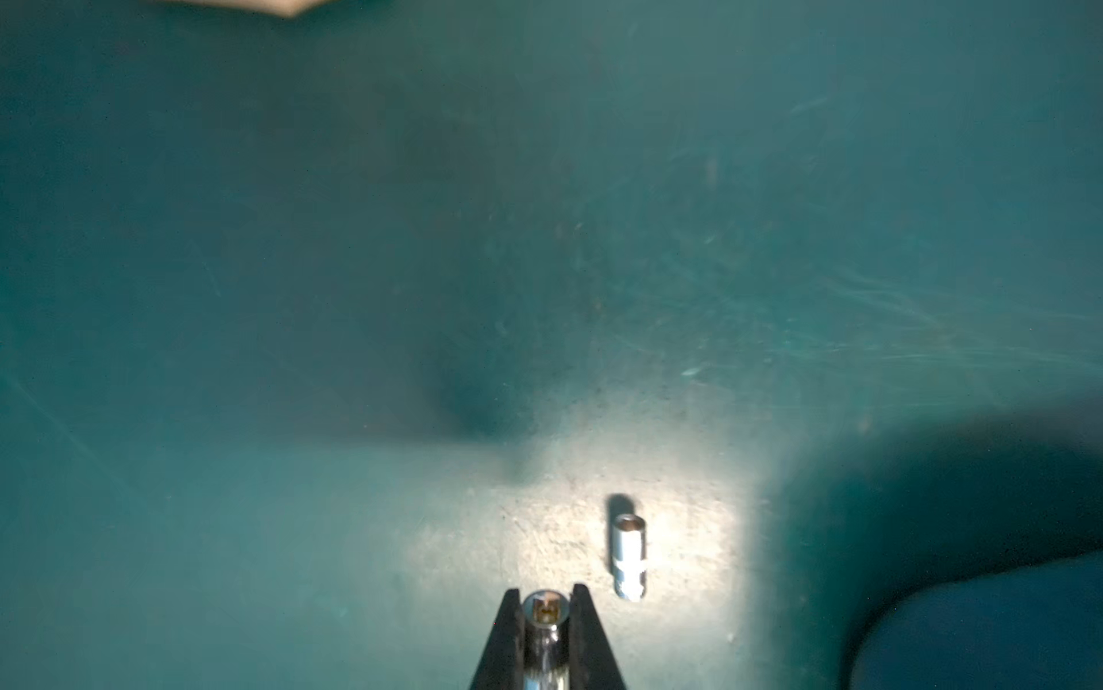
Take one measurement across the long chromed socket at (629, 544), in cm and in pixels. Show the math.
Actual size ≈ 2.9 cm
Edge pixels: (629, 513), (629, 600)
Size in the image = 600 − 513 = 87 px
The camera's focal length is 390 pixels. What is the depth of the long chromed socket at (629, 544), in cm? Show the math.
Depth = focal length × actual size / size in the image = 390 × 2.9 / 87 = 13.0 cm
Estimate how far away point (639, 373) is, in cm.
12.9
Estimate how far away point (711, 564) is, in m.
0.145
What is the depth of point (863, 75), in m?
0.117
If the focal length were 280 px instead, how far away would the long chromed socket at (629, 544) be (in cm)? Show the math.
Depth = focal length × actual size / size in the image = 280 × 2.9 / 87 = 9.3 cm
